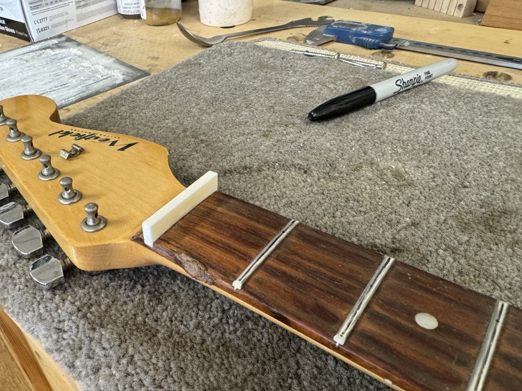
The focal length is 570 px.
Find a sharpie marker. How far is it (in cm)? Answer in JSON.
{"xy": [380, 90], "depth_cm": 41.6}
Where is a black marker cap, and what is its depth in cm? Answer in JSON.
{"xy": [343, 104], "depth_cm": 40.1}
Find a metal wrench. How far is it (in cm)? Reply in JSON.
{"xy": [254, 31], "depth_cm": 59.1}
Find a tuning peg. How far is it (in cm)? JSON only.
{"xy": [49, 270], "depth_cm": 28.7}
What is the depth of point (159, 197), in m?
0.30
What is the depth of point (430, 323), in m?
0.24
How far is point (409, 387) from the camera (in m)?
0.23
